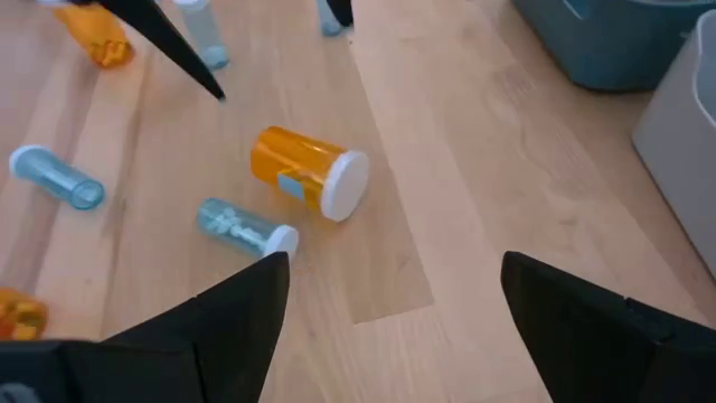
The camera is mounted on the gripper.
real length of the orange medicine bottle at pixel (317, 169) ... 2.9 inches.
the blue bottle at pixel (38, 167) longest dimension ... 2.7 inches.
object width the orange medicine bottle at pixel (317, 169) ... 1.5 inches.
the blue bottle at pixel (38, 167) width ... 0.9 inches.
